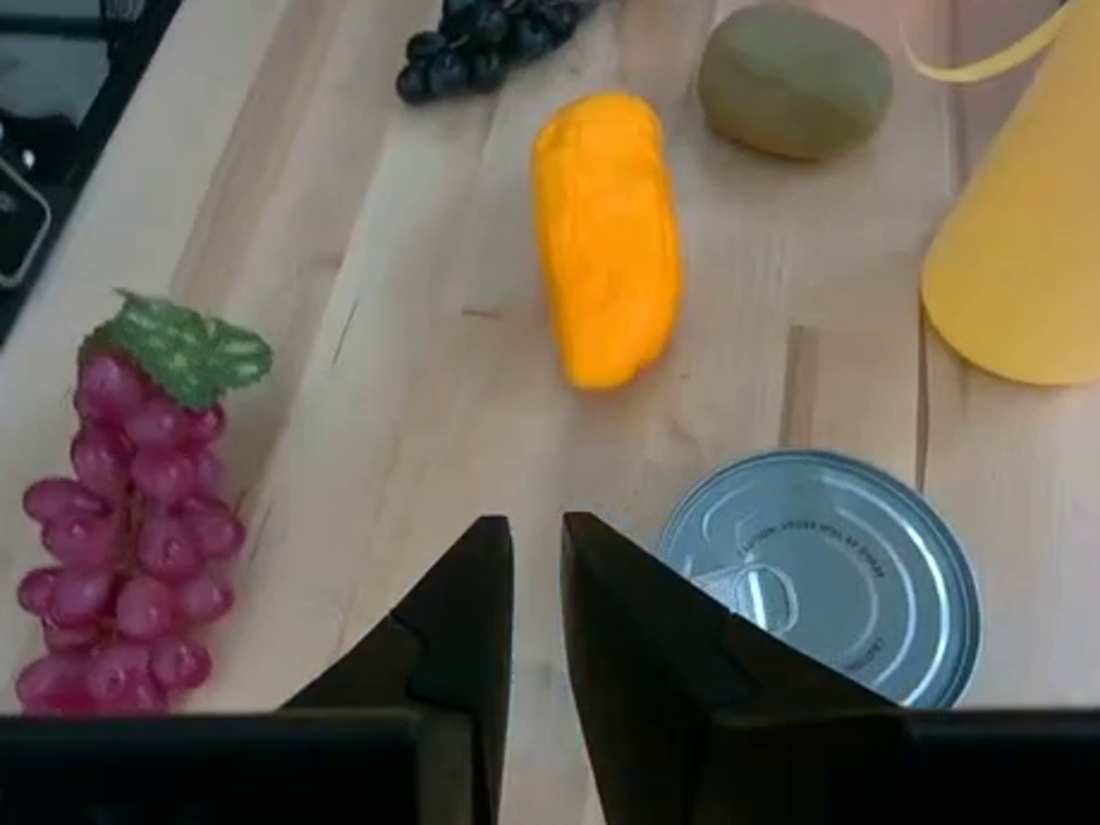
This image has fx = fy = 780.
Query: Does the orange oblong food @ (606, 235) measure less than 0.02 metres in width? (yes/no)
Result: No.
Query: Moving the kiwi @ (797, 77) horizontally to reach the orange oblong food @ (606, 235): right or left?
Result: left
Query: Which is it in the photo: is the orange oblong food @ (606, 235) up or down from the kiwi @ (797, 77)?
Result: down
